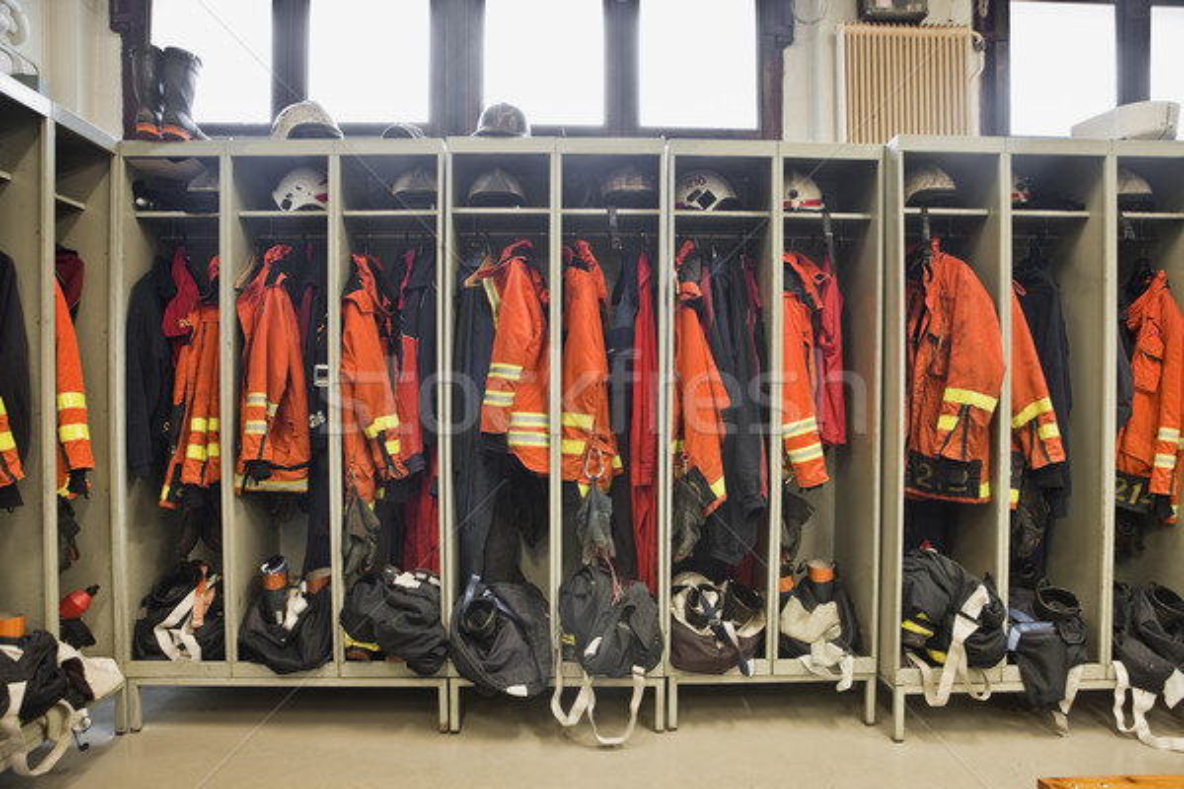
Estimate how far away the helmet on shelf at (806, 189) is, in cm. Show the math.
Endpoints: (783, 196), (823, 196)
Physical span ~ 14.9 cm
Span in pixels = 823 - 783 = 40 px
Focal length ~ 650 px
Depth = focal length * physical span / span in pixels = 650 * 14.9 / 40 = 242.1 cm
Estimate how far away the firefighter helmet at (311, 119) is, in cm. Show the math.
Endpoints: (270, 134), (343, 133)
Physical span ~ 27.5 cm
Span in pixels = sqrt((343 - 270)**2 + (134 - 133)**2) = 73 px
Depth = focal length * physical span / span in pixels = 650 * 27.5 / 73 = 244.9 cm
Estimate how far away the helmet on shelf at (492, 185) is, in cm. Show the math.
Endpoints: (466, 197), (526, 199)
Physical span ~ 21.3 cm
Span in pixels = sqrt((526 - 466)**2 + (199 - 197)**2) = 60 px
Depth = focal length * physical span / span in pixels = 650 * 21.3 / 60 = 230.8 cm
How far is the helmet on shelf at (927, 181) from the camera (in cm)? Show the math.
Endpoints: (903, 186), (957, 186)
Physical span ~ 18.8 cm
Span in pixels = 957 - 903 = 54 px
Depth = focal length * physical span / span in pixels = 650 * 18.8 / 54 = 226.3 cm
